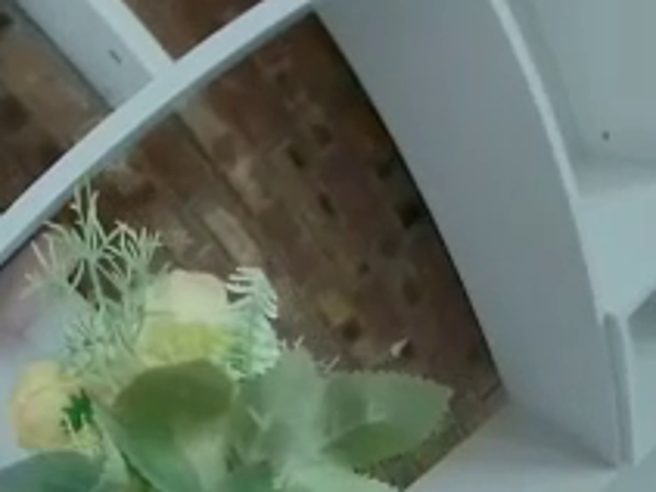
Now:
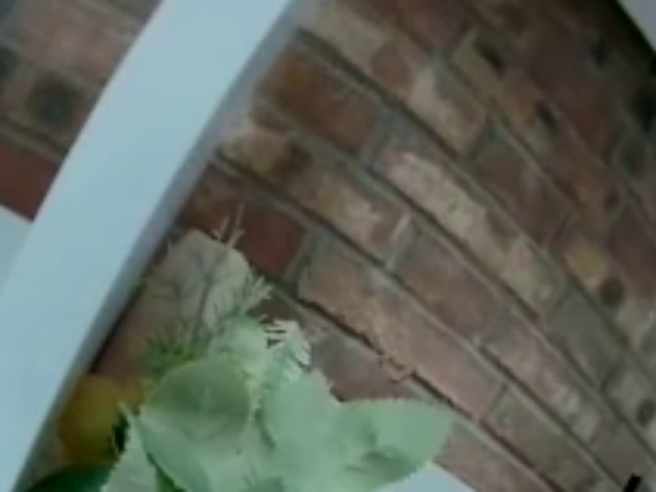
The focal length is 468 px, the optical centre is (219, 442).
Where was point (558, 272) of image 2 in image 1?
[310, 307]
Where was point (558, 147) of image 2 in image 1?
[329, 226]
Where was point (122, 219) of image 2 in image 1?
[12, 230]
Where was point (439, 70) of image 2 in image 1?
[256, 159]
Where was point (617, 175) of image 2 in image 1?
[372, 254]
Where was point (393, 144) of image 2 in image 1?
[211, 199]
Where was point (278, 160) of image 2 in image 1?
[135, 190]
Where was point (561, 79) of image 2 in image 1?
[346, 182]
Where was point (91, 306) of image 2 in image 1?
out of view
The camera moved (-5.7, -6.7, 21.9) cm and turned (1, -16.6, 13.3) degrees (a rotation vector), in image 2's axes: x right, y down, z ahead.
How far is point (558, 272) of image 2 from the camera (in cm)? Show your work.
Same point in image 1: (310, 307)
Lens distortion: too large to triangulate
Depth by eye ≈ 37.2 cm
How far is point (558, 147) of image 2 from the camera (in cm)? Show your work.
Same point in image 1: (329, 226)
Lens distortion: too large to triangulate
Depth by eye ≈ 32.2 cm
